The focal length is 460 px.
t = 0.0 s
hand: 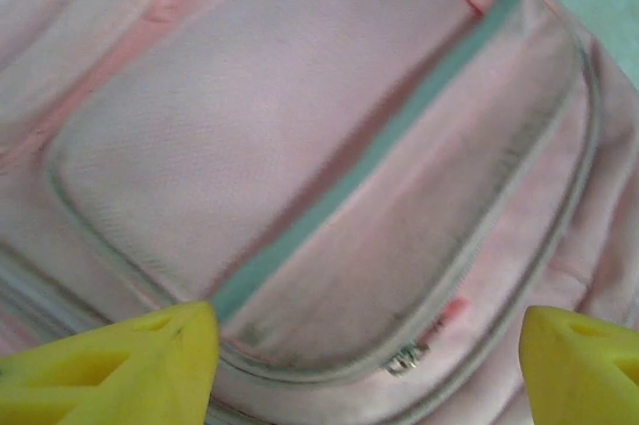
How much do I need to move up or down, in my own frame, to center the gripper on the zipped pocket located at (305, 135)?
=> In the gripper frame, the vertical correction needed to align with the zipped pocket located at (305, 135) is 6 millimetres up.
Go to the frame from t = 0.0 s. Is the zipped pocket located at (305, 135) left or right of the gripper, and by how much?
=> In the left-right direction, the zipped pocket located at (305, 135) is displaced from the claw by 24 millimetres to the left.
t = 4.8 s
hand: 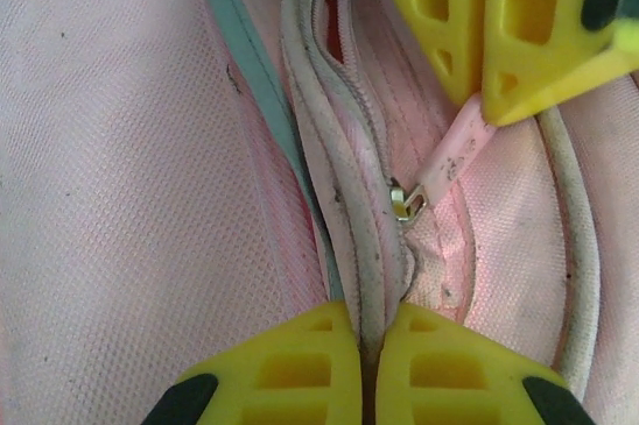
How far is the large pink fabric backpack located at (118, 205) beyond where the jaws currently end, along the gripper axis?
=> The fingertips would come level with the large pink fabric backpack located at (118, 205) after a forward move of 36 millimetres.
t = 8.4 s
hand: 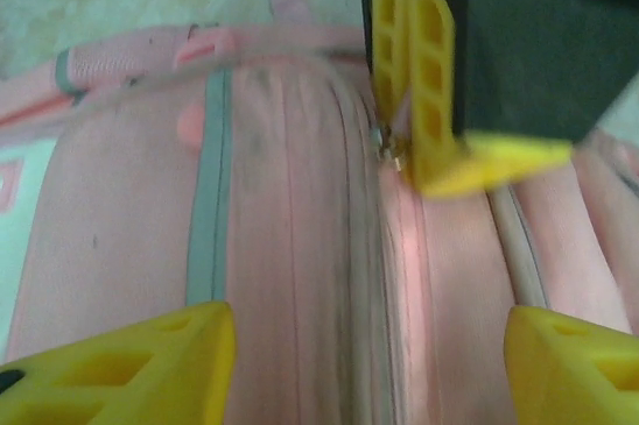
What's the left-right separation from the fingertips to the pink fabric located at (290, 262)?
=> Compared with the fingertips, the pink fabric located at (290, 262) sits off to the side by 22 millimetres to the left.
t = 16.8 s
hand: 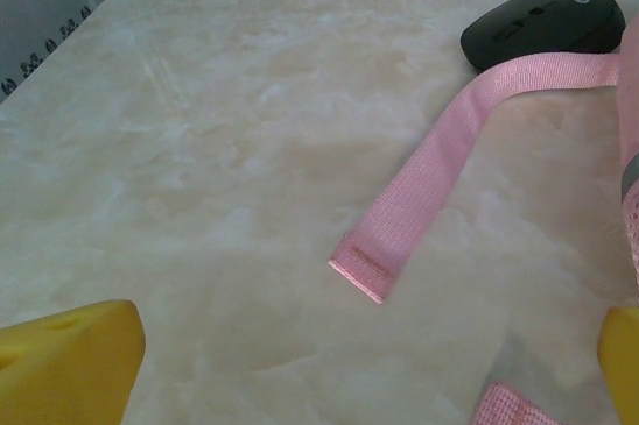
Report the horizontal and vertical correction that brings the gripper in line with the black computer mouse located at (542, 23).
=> Lining up the fingers on the black computer mouse located at (542, 23) means moving them 95 millimetres to the right and 30 millimetres up.
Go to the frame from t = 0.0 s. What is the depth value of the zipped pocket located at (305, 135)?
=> Looking through the camera, the zipped pocket located at (305, 135) is about 170 millimetres away.
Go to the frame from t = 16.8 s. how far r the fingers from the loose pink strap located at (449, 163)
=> The loose pink strap located at (449, 163) is located 133 millimetres from the end effector's fingertips.
